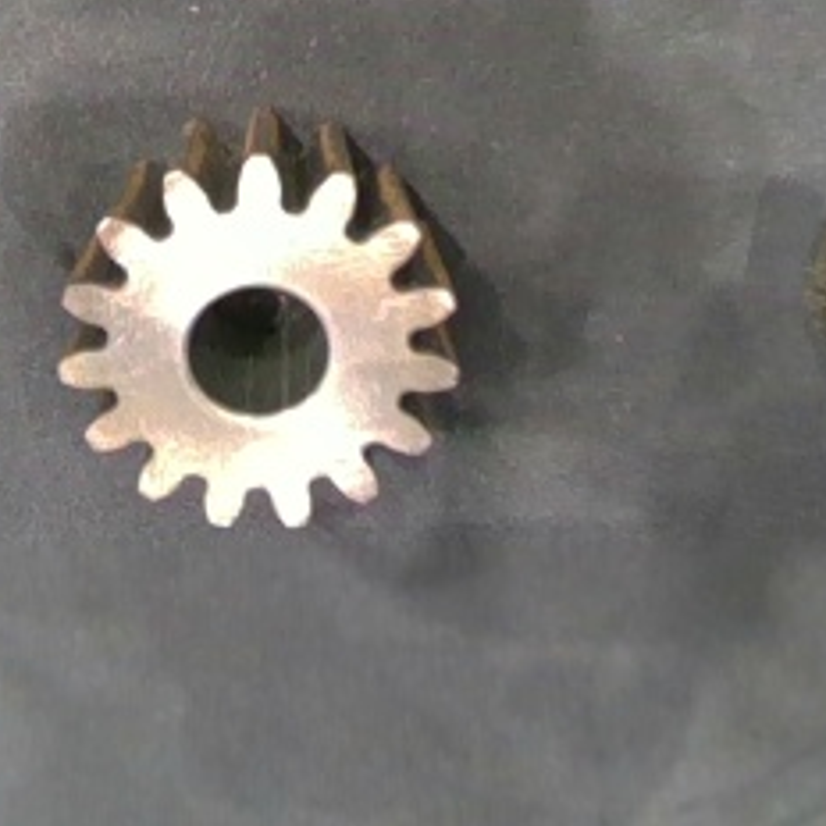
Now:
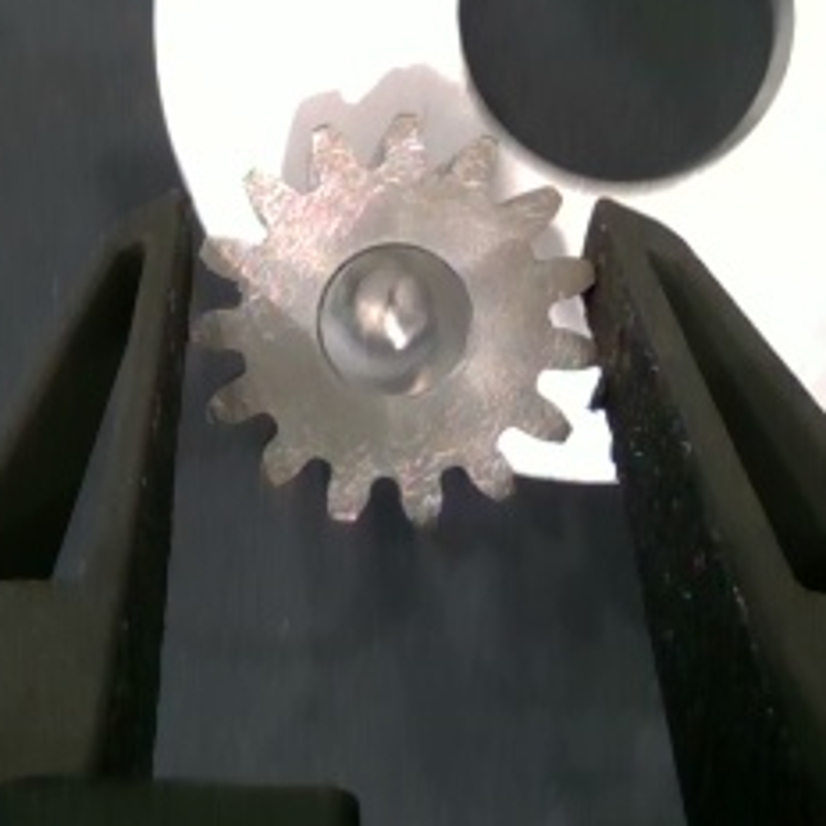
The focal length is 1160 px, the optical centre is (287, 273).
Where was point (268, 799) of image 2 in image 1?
on the gripper
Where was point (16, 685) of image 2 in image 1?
on the gripper
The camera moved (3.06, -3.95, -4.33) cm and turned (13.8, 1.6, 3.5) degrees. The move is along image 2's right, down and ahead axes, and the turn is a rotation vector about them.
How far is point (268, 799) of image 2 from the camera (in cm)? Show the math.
Same point in image 1: it moves with the camera, so can't triangulate
Depth ≈ 6.2 cm
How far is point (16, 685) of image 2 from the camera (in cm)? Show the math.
Same point in image 1: it moves with the camera, so can't triangulate
Depth ≈ 7.0 cm
